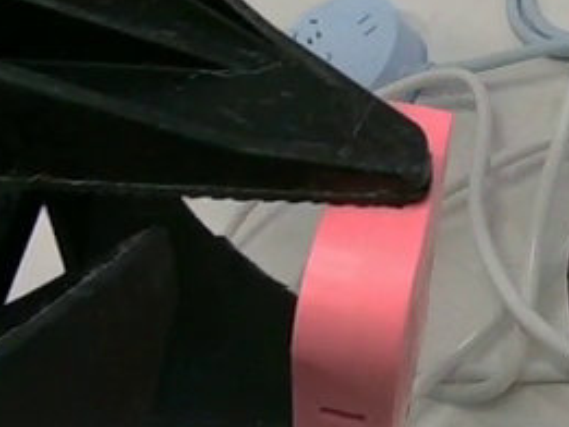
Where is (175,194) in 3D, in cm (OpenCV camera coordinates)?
(-1.6, -0.3, 13.5)

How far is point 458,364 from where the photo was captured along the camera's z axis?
338mm

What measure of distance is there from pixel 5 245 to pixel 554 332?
0.612ft

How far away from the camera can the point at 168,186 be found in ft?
0.43

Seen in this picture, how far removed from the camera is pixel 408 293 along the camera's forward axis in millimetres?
124

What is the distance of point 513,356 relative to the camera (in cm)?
32.2

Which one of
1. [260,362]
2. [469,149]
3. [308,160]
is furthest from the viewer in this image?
[469,149]

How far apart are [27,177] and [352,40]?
339mm

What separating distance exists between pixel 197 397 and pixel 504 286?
0.16 metres

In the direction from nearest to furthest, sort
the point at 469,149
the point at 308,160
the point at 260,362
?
the point at 308,160 < the point at 260,362 < the point at 469,149

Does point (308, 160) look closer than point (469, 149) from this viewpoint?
Yes

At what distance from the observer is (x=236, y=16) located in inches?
5.85

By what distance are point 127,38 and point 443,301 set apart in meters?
0.25

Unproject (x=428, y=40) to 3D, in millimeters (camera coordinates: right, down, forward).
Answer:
(79, -95, 460)

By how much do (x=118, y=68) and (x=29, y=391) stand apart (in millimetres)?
58

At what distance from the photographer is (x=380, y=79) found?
42.3 cm

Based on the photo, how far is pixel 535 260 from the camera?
316mm

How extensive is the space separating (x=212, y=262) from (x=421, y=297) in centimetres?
7.1

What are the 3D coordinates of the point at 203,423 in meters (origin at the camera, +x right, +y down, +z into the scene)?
(-0.016, 0.042, 0.180)

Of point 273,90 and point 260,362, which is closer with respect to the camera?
point 273,90

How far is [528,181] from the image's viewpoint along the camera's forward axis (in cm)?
36.4

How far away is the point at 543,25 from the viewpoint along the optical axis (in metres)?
0.41

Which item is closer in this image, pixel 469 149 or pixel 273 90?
pixel 273 90
